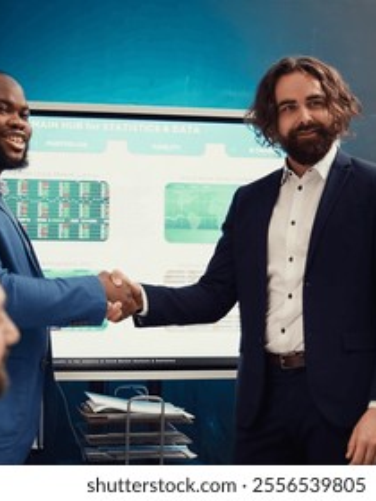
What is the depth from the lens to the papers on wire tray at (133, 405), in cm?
261.1
